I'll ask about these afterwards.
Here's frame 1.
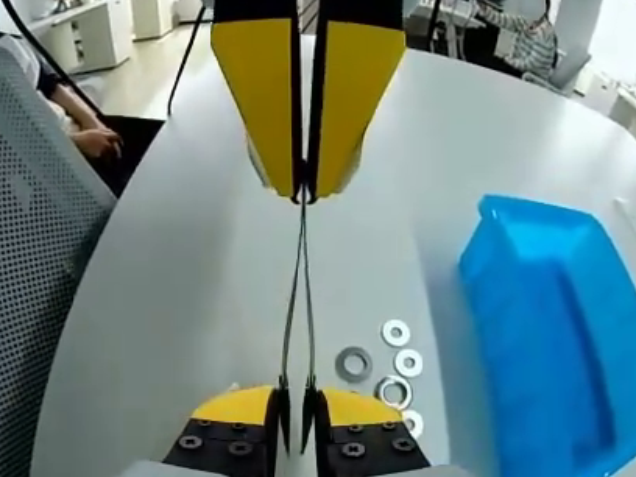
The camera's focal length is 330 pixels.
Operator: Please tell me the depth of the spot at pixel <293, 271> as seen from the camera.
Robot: About 19.1 centimeters.
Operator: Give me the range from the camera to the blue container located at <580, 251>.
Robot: About 19.4 centimeters.
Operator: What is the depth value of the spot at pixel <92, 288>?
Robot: About 16.4 centimeters.
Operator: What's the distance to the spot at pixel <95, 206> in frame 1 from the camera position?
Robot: About 20.4 centimeters.
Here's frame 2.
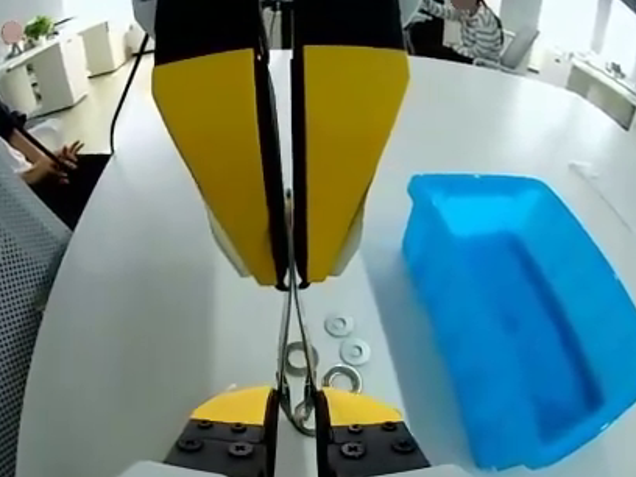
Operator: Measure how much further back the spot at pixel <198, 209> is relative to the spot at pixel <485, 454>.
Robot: About 12.3 centimeters.
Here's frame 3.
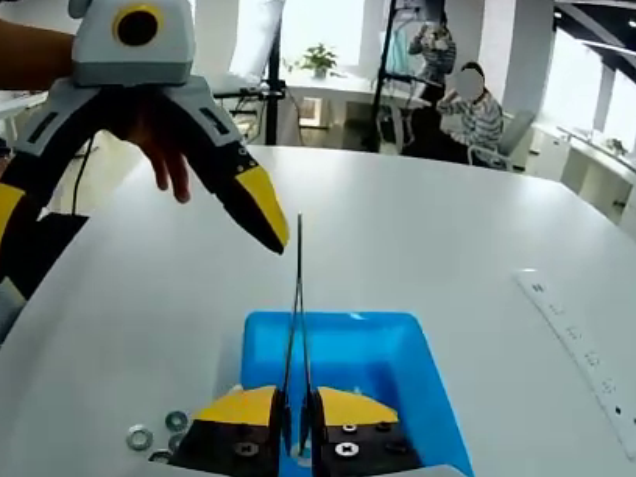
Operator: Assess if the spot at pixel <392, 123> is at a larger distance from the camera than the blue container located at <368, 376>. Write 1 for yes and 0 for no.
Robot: 1
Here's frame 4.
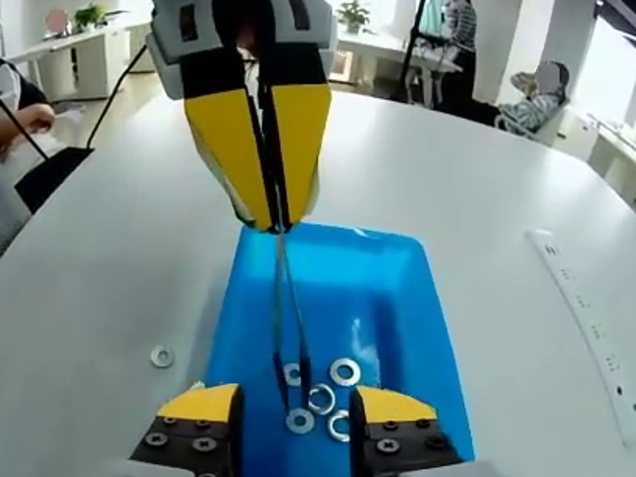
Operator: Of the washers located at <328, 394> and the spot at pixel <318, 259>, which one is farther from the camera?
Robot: The spot at pixel <318, 259>.
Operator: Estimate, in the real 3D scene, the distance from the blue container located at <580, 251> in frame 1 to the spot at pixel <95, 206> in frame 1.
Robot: About 36.9 centimeters.
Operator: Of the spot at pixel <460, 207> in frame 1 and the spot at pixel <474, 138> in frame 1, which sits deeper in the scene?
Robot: The spot at pixel <474, 138> in frame 1.
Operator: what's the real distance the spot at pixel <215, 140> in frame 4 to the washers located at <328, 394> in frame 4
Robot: About 15.2 centimeters.
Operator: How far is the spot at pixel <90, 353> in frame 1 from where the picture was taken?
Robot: About 13.8 centimeters.
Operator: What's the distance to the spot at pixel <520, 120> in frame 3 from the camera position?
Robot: About 175.3 centimeters.
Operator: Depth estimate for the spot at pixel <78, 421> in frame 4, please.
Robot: About 13.0 centimeters.
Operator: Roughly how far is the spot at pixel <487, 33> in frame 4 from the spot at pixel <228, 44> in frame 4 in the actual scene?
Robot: About 438.1 centimeters.
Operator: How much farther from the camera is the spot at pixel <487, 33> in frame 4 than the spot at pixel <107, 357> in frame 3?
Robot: 285.4 centimeters.
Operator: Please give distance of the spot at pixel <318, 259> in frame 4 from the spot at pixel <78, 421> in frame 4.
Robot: About 19.1 centimeters.
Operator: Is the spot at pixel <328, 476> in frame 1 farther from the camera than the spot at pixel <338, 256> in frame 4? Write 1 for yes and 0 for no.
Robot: 0
